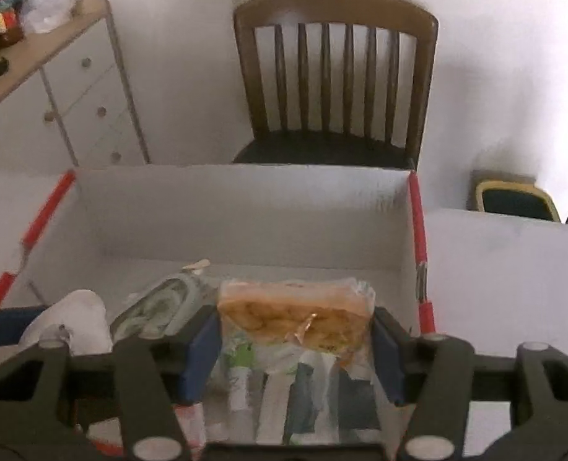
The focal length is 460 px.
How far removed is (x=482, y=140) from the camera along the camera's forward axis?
1.109 metres

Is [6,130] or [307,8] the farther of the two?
[307,8]

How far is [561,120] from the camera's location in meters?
1.013

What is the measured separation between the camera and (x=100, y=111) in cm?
103.6

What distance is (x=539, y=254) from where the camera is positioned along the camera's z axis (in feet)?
1.250

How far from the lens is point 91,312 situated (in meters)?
0.197

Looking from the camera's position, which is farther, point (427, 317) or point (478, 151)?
point (478, 151)

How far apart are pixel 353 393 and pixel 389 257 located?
0.123 meters

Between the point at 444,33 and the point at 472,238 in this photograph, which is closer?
the point at 472,238

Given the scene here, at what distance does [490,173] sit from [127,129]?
3.288ft

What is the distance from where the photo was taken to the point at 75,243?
361 millimetres

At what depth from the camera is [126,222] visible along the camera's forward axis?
0.383 metres

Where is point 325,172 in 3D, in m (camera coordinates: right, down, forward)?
(0.029, -0.041, 0.323)

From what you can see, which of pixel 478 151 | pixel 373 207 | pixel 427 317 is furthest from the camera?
pixel 478 151

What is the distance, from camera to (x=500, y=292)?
1.172ft

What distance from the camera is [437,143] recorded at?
1.141 m

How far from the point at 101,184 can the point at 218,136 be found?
36.01 inches

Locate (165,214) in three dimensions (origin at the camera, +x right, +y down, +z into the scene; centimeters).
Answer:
(-9.7, -1.3, 37.1)

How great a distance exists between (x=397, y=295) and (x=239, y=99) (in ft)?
2.958

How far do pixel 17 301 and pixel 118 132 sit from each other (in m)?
0.940

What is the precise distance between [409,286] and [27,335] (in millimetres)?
224

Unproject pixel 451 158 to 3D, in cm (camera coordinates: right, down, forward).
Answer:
(44.8, -19.0, 116.6)

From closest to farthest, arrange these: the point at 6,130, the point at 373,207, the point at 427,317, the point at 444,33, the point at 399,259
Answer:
the point at 427,317, the point at 373,207, the point at 399,259, the point at 6,130, the point at 444,33
